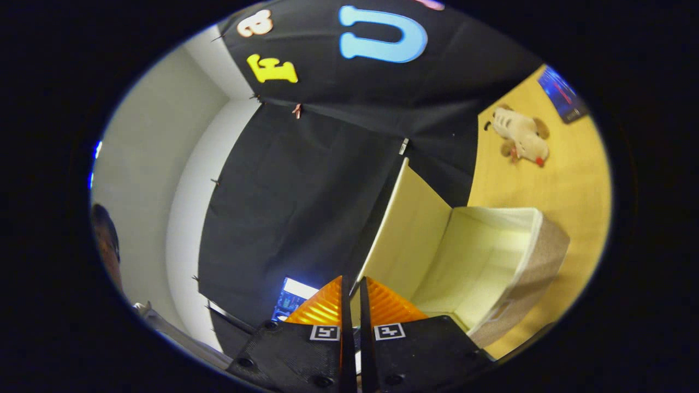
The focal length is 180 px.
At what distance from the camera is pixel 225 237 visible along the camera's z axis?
97.7 cm

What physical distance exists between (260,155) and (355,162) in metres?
0.673

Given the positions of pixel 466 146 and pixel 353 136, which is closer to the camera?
pixel 466 146

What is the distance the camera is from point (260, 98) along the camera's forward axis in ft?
3.753

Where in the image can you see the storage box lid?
(407, 228)

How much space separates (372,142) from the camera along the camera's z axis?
38.32 inches

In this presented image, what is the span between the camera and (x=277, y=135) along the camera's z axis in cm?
108.9

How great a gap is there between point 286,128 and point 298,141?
0.195m

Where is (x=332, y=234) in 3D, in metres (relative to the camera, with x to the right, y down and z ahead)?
(-0.114, 0.182, 0.907)

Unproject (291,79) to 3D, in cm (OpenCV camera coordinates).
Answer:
(-38.9, -88.2, 79.4)

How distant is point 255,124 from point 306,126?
1.716ft

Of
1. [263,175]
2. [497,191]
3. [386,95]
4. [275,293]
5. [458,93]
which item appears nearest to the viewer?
[497,191]

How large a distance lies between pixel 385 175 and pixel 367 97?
509 millimetres

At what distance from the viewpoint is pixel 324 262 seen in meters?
0.884

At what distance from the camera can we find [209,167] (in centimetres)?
133.7

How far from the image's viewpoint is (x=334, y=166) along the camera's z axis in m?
0.974

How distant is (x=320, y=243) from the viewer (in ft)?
2.974

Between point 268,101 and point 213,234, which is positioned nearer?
point 213,234
